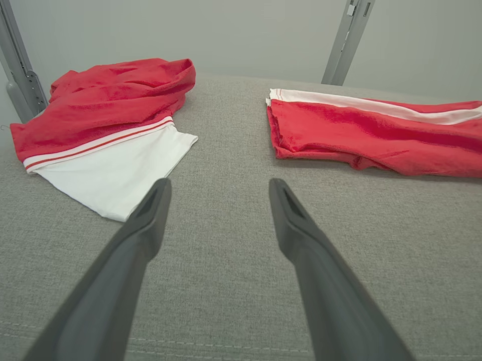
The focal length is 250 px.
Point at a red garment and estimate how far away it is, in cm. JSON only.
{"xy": [115, 98], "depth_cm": 31.3}
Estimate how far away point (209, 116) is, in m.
0.342
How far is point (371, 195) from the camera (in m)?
0.245
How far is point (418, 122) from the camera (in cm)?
32.0
